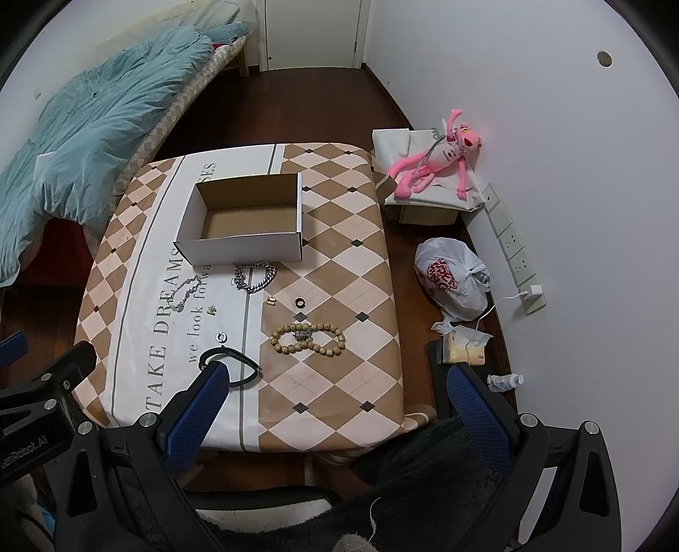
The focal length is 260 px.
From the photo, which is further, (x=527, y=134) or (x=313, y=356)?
(x=527, y=134)

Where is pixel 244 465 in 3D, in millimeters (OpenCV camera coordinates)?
(-270, 515, 603)

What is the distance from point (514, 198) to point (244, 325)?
2.599 ft

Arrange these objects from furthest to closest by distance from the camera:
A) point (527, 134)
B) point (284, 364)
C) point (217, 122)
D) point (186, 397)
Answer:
1. point (217, 122)
2. point (527, 134)
3. point (284, 364)
4. point (186, 397)

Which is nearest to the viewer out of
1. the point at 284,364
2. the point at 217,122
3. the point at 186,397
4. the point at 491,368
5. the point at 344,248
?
the point at 186,397

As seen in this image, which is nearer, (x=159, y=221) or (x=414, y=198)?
(x=159, y=221)

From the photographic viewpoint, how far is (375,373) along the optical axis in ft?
1.072

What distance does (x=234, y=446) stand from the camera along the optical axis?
0.903 ft

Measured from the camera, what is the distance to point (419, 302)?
2.847 ft

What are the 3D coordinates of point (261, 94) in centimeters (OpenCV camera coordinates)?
(-56.4, -144.1, 148.6)

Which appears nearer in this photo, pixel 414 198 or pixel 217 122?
pixel 414 198

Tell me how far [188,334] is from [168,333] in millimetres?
36

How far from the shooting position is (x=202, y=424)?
7.9cm

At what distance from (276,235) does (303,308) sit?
106mm

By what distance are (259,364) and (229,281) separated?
0.134 m

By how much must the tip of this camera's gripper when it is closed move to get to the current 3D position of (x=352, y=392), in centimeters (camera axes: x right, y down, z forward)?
(1.8, 9.5, 18.5)

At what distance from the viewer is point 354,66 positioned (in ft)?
5.941

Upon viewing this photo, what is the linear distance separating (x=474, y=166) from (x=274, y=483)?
4.048 feet

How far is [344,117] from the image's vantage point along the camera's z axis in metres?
1.359

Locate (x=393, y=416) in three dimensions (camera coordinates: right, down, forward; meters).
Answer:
(0.072, 0.164, 0.303)

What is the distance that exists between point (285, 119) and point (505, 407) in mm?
1673

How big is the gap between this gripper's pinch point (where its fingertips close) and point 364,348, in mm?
218

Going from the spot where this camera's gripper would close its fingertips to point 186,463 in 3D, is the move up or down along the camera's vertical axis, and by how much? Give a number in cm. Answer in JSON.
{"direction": "down", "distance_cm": 2.2}

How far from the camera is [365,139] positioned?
126.7 centimetres

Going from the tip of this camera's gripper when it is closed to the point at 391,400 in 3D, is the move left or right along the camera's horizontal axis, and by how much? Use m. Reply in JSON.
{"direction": "right", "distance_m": 0.069}

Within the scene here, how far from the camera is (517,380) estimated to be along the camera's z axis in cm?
59.8

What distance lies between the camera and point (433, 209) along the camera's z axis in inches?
33.36
